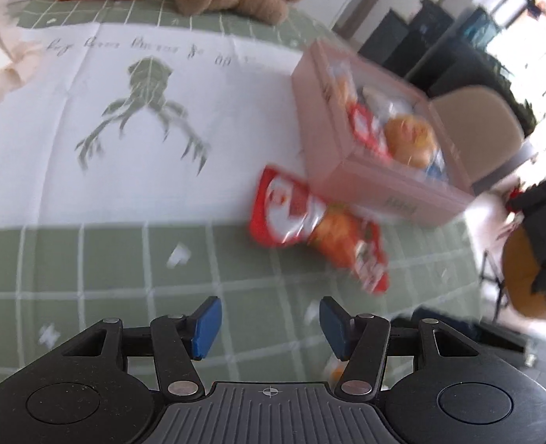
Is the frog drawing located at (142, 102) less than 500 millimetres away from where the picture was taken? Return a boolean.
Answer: True
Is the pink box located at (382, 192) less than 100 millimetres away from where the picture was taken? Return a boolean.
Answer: False
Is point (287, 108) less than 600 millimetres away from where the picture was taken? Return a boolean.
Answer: True
